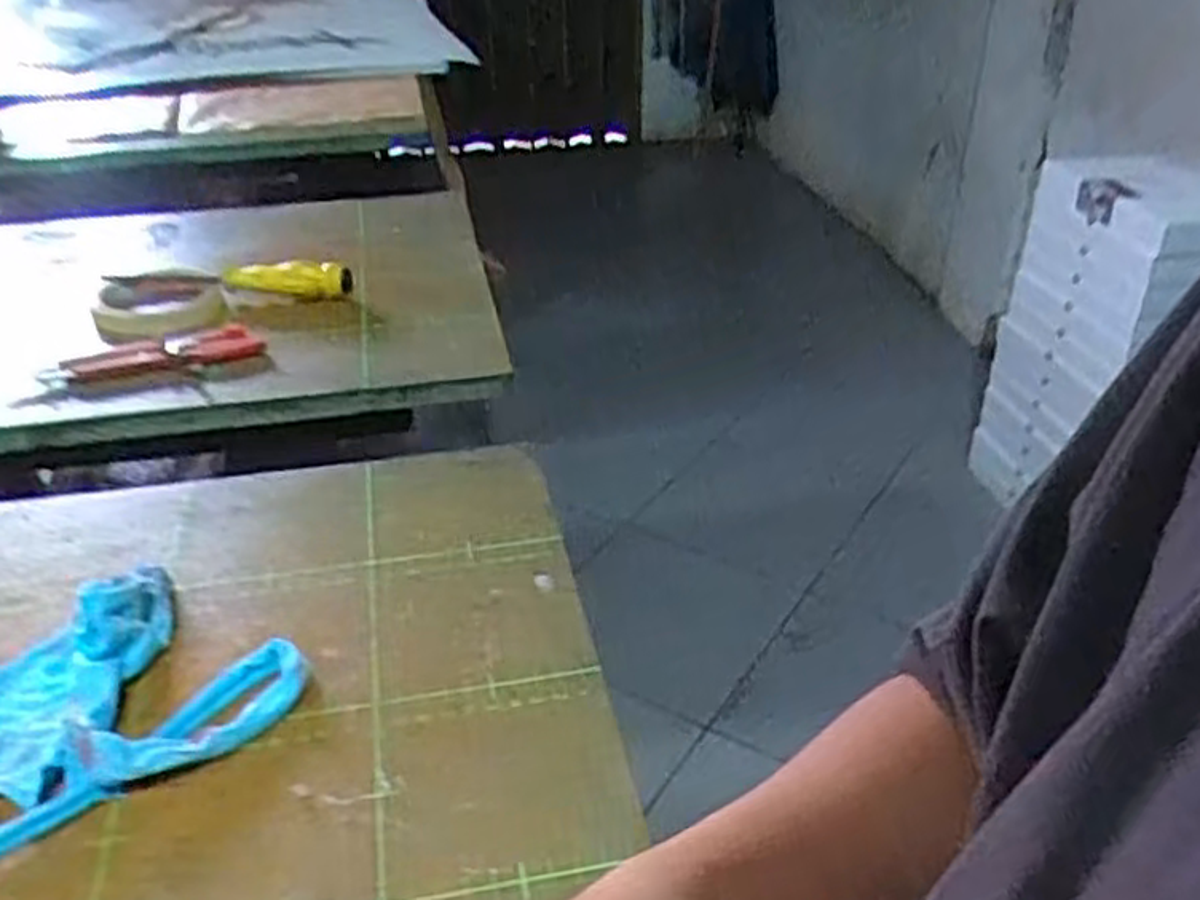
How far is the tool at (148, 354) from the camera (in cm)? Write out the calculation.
Opposite edges: (59, 376), (263, 337)
True span across the view ≈ 14.6 cm
Span in the image = √((263 − 59)² + (376 − 337)²) = 208 px
Focal length ≈ 1050 px
Depth = focal length × true span ÷ span in the image = 1050 × 14.6 ÷ 208 = 73.7 cm
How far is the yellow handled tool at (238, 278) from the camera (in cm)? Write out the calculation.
Opposite edges: (102, 279), (353, 279)
True span across the view ≈ 19.9 cm
Span in the image = 353 − 102 = 251 px
Depth = focal length × true span ÷ span in the image = 1050 × 19.9 ÷ 251 = 83.2 cm
